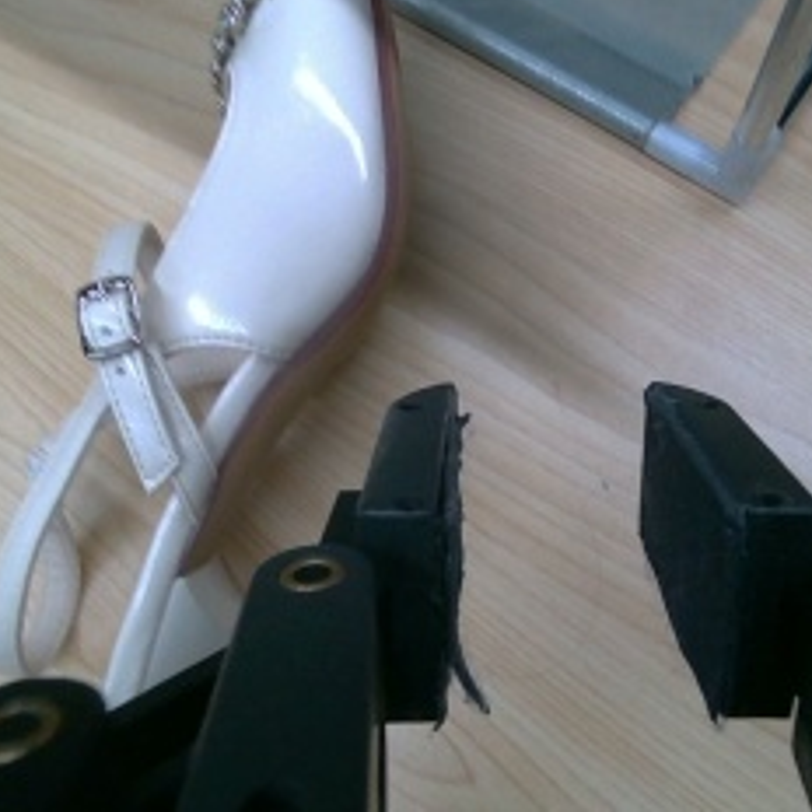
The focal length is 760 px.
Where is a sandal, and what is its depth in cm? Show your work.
Position in the image: (264, 278)
Edge pixels: (95, 280), (316, 377)
Apparent span = sqrt((316 - 95)^2 + (377 - 280)^2) = 241 px
True span: about 5.1 cm
Depth = focal length * true span / apparent span = 760 * 5.1 / 241 = 16.1 cm
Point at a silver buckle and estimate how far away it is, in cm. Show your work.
Position in the image: (106, 295)
Edge pixels: (78, 318), (138, 318)
Apparent span = 138 - 78 = 60 px
True span: about 1.2 cm
Depth = focal length * true span / apparent span = 760 * 1.2 / 60 = 15.2 cm
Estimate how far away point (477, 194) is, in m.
0.249
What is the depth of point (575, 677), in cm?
20.5
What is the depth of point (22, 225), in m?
0.248
